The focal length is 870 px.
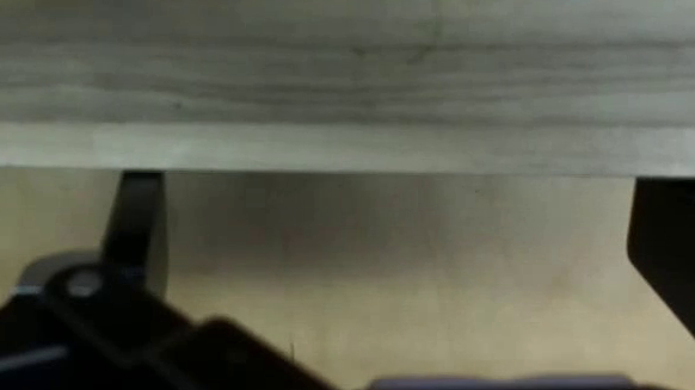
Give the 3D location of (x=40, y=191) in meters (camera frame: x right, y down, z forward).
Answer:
(-0.087, -0.001, 0.240)

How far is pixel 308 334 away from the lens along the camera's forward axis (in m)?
0.26

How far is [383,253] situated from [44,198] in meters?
0.10

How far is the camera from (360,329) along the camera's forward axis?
0.862 feet

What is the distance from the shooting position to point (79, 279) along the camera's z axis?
0.11 meters

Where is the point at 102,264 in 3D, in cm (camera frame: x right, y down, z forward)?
(-3.3, 0.9, 11.7)

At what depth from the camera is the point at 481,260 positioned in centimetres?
25.5

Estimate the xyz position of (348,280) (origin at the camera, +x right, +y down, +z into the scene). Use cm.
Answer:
(-0.1, 2.4, 25.7)

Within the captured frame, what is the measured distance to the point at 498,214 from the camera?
25.0 centimetres

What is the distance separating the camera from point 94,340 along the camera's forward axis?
0.10 metres

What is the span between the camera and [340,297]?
25.9 centimetres

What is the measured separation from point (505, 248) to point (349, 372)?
0.06 meters

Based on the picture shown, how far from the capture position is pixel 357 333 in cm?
26.3

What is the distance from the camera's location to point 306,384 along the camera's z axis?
9.0cm
